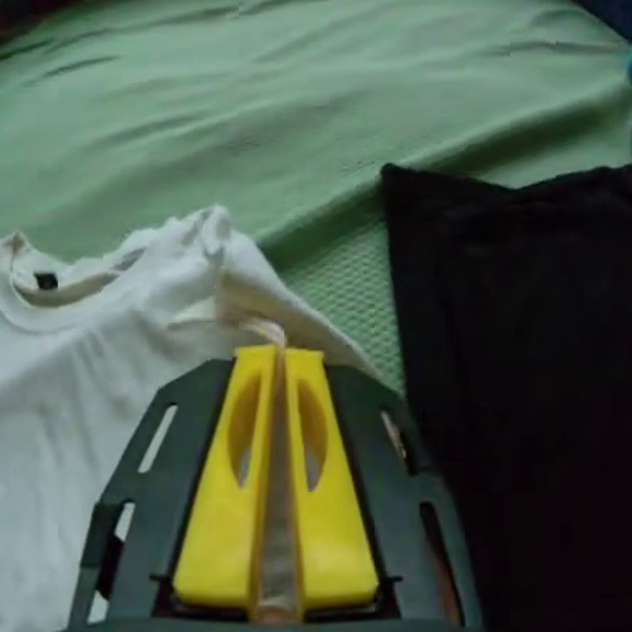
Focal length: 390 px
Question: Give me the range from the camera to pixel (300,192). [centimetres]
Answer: around 33.9 centimetres

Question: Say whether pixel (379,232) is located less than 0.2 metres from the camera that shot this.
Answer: no

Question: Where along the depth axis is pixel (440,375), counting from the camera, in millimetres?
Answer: around 230 millimetres

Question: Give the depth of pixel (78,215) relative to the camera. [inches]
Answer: around 13.4 inches

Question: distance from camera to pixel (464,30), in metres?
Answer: around 0.590 metres

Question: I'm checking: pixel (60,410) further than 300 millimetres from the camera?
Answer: no

